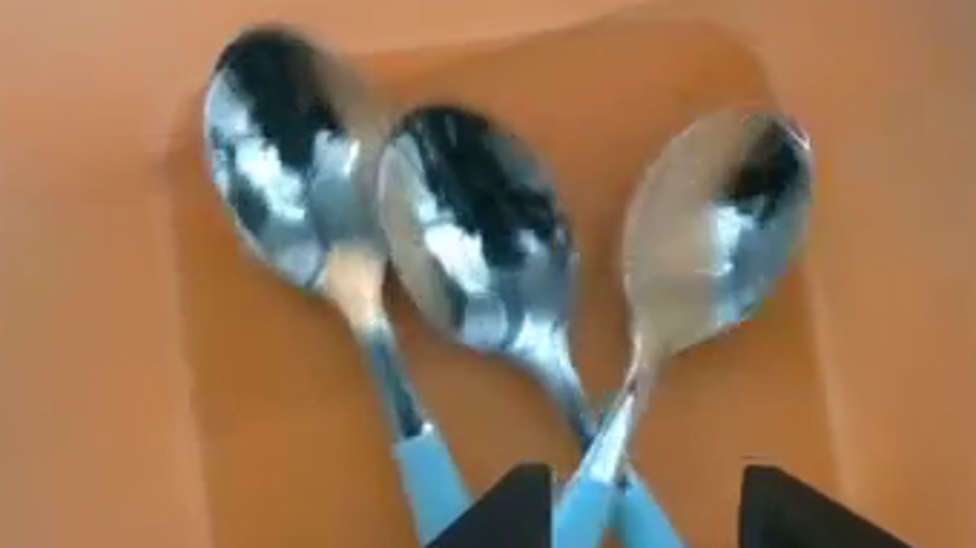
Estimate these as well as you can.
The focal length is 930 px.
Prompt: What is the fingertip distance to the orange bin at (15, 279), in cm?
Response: 11.3

